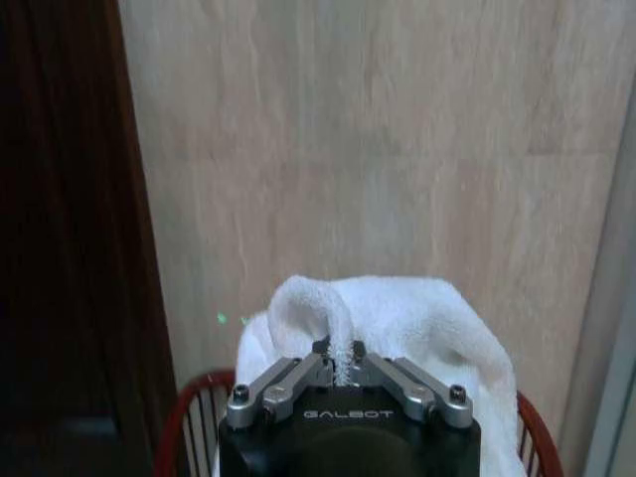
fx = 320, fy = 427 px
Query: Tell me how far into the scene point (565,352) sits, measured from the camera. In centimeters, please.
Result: Point (565,352) sits about 42.1 cm away.
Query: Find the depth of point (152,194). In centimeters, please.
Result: Roughly 38.7 cm.
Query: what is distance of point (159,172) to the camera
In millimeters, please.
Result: Around 380 mm.
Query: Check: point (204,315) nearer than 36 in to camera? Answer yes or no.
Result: yes
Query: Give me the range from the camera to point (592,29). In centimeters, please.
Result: Approximately 32.5 cm.
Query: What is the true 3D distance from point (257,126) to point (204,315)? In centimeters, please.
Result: Roughly 20.0 cm.
